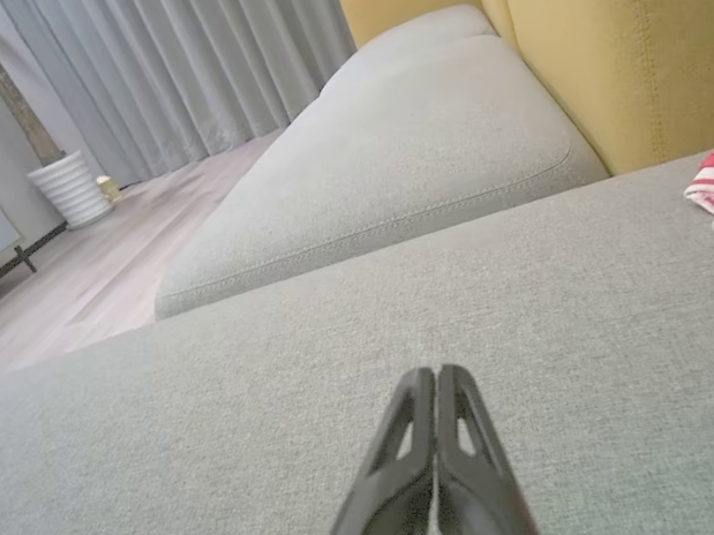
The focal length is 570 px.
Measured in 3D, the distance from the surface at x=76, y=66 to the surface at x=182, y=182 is 112 cm.
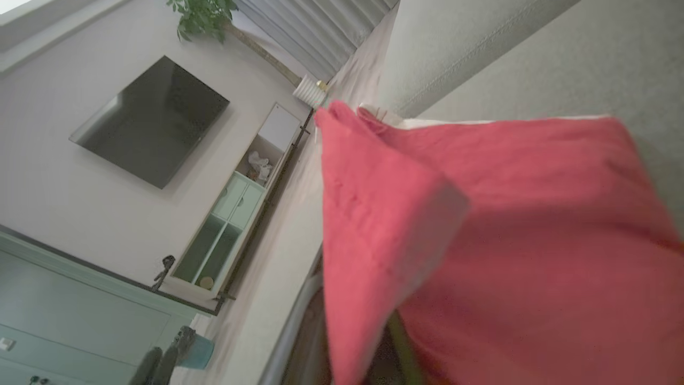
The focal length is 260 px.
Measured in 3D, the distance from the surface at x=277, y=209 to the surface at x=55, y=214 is 154 cm.
